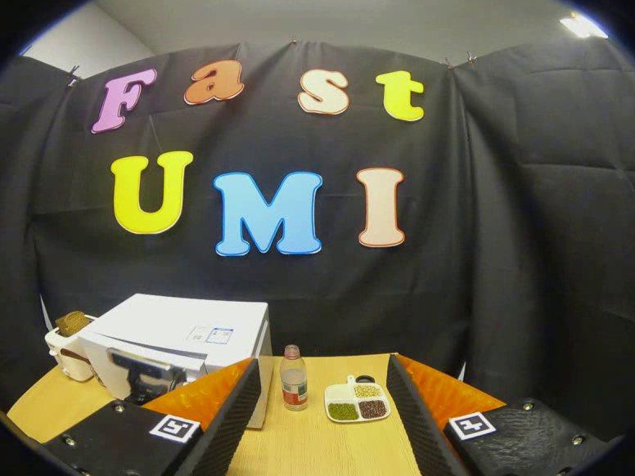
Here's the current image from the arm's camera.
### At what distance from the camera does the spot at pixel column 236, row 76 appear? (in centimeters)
About 75.9 cm from the camera.

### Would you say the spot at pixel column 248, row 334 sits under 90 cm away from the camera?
Yes.

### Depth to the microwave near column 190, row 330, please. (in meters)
Around 0.465 m.

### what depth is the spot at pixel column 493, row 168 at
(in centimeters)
73.5 cm from the camera.

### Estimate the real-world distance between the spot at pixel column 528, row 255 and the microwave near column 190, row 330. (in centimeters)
My estimate is 92.9 cm.

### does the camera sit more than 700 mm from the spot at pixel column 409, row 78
Yes.

